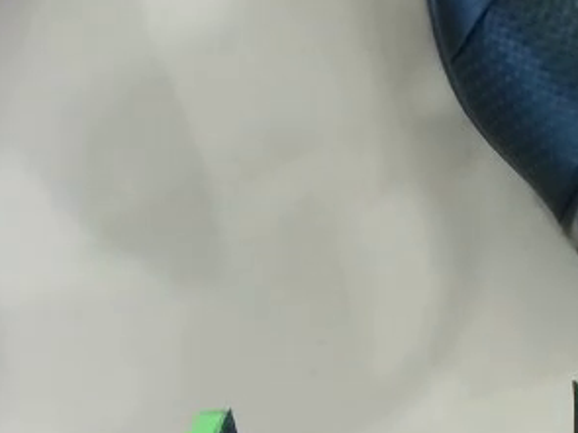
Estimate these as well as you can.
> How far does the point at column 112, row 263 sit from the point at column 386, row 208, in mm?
131
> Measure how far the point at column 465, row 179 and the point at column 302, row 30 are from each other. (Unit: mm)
102
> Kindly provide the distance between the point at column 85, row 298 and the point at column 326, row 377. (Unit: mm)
125
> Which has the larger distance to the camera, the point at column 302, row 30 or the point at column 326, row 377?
point at column 326, row 377
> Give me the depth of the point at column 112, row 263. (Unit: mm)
327
